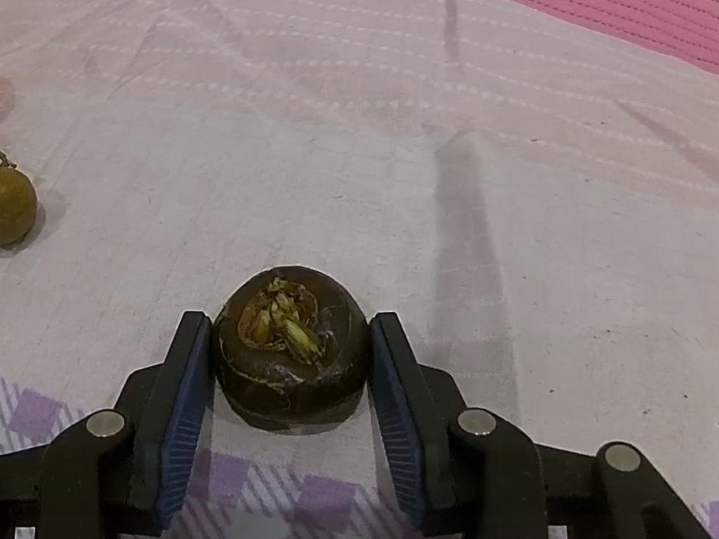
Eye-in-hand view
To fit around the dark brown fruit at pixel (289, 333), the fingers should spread 34 millimeters.
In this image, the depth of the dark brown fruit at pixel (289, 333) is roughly 106 millimeters.
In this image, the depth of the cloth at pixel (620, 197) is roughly 161 millimeters.
